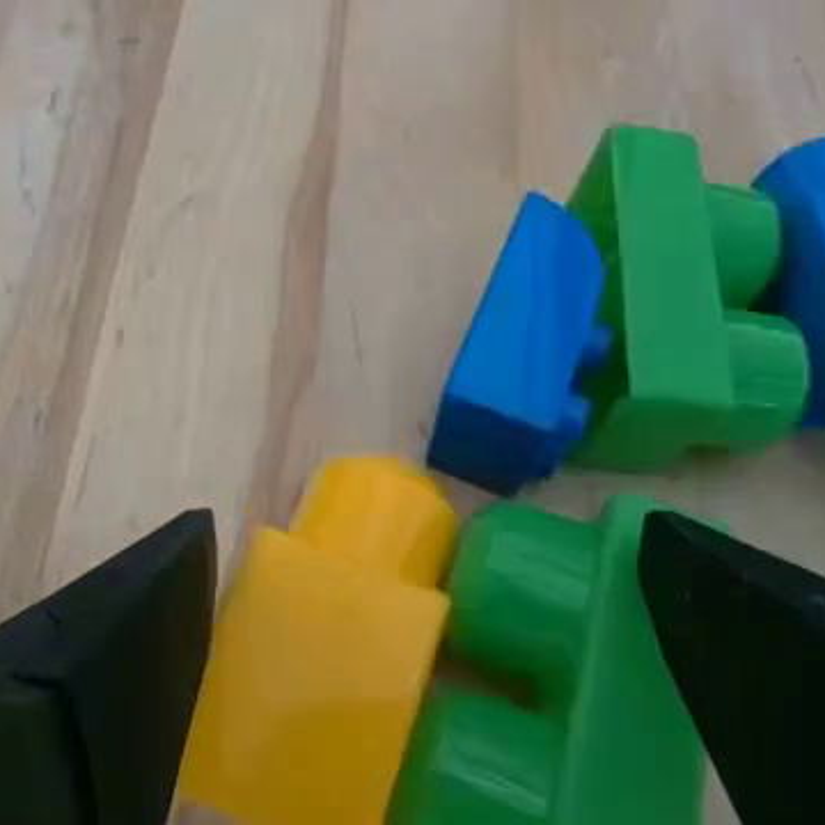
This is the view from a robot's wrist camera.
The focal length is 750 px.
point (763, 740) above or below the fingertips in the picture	Below.
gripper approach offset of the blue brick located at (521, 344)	16mm.
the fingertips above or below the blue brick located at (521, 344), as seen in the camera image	Below.
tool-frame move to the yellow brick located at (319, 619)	17mm left, 4mm down, 13mm back.
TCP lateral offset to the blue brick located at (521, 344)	14mm right.
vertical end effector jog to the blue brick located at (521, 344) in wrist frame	26mm up.
